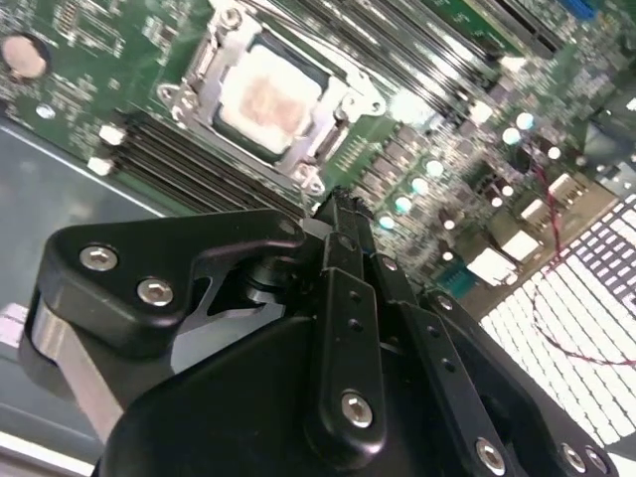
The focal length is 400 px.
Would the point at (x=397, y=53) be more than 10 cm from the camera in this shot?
Yes.
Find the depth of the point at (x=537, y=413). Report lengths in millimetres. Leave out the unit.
84
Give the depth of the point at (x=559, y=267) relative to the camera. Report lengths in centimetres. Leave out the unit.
19.9
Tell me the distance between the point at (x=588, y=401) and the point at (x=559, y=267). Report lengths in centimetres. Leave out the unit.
6.8
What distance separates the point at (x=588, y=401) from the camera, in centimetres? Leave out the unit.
15.5
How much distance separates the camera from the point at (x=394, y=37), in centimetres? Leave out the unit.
18.6
